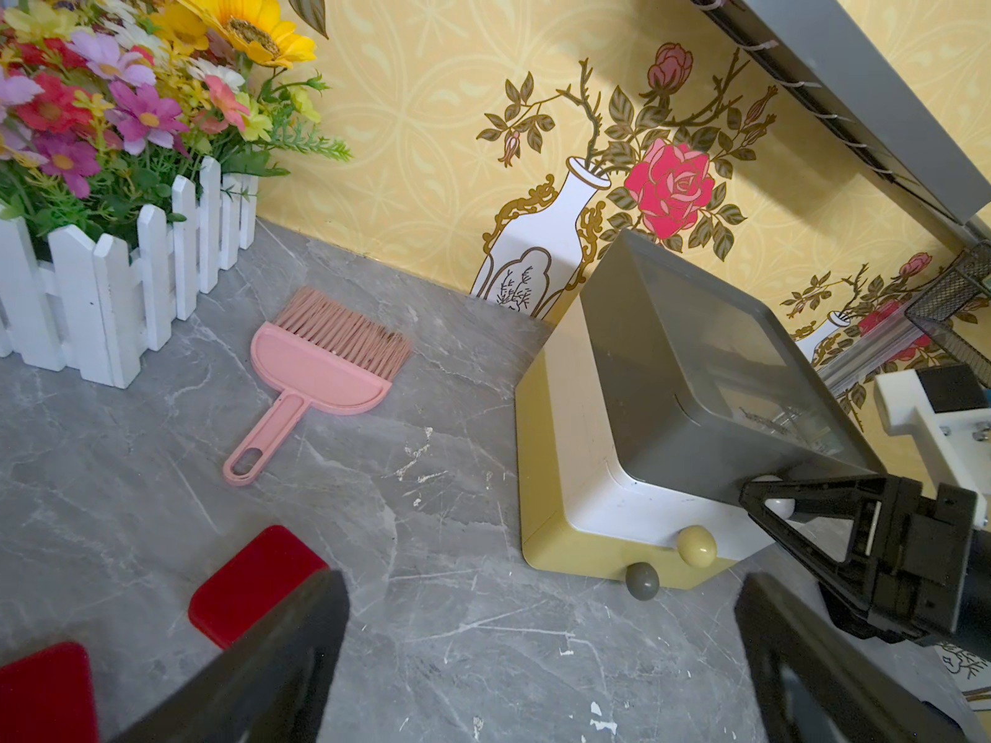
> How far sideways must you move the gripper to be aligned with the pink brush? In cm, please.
About 19.3 cm left, I think.
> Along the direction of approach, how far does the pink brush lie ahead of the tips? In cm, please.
It's 28.3 cm.
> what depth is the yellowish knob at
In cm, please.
Depth: 32.3 cm.
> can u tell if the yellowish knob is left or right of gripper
Right, as far as I can tell.
